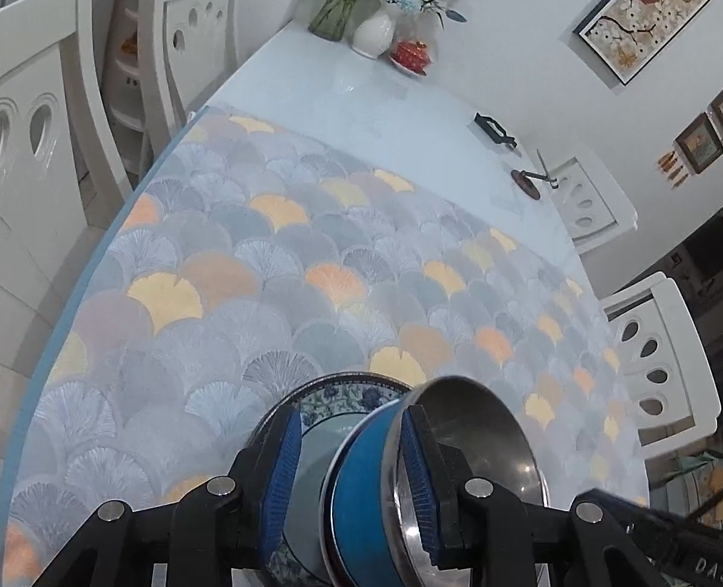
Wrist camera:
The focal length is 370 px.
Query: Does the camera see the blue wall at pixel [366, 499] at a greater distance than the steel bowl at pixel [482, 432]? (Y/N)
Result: N
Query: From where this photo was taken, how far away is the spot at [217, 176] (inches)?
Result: ~12.8 inches
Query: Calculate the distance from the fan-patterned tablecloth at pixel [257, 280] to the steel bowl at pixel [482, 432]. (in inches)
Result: ~7.8 inches
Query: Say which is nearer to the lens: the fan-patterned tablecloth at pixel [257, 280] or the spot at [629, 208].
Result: the fan-patterned tablecloth at pixel [257, 280]
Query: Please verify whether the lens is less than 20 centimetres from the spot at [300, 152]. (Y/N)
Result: N
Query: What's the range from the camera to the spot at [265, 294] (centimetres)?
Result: ~28.3 centimetres
